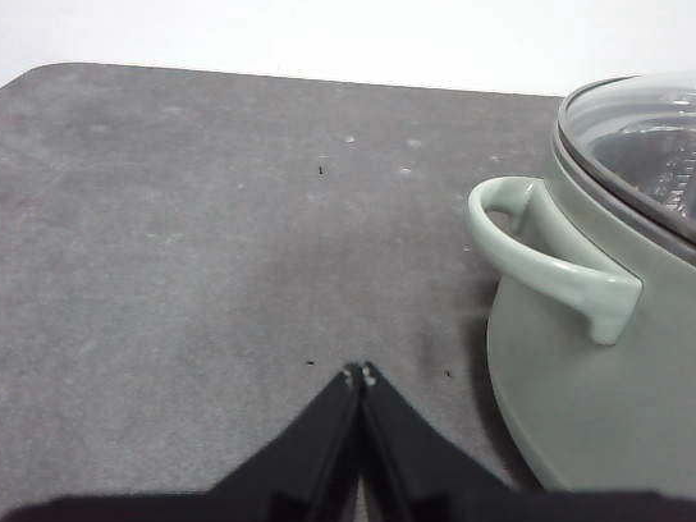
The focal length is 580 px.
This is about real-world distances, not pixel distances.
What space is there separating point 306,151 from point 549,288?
1.296ft

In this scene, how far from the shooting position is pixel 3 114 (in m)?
0.56

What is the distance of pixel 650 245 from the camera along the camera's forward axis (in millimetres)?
167

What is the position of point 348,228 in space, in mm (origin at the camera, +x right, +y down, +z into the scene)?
(0, -24, 426)

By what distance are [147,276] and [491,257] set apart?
0.786 feet

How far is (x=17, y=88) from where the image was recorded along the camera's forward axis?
630 mm

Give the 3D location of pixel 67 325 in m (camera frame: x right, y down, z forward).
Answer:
(-0.150, 0.035, 0.315)

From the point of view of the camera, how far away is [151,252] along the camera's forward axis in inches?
14.92

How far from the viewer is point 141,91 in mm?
650

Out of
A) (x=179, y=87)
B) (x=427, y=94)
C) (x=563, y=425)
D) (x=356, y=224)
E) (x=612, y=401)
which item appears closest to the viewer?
(x=612, y=401)

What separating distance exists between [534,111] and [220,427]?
1.891 feet

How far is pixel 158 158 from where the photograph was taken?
505mm

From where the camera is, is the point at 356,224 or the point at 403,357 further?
the point at 356,224

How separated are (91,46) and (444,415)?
66.3cm

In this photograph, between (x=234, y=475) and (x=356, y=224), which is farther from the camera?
(x=356, y=224)

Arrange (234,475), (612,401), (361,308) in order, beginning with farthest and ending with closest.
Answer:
1. (361,308)
2. (612,401)
3. (234,475)

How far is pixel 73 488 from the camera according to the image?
0.23 m

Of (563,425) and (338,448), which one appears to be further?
(563,425)

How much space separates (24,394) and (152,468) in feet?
0.26

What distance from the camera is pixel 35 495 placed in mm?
230

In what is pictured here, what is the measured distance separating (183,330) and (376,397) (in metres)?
0.23

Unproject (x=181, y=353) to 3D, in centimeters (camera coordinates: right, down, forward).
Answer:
(-8.6, 4.8, 30.3)

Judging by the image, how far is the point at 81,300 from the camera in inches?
13.14
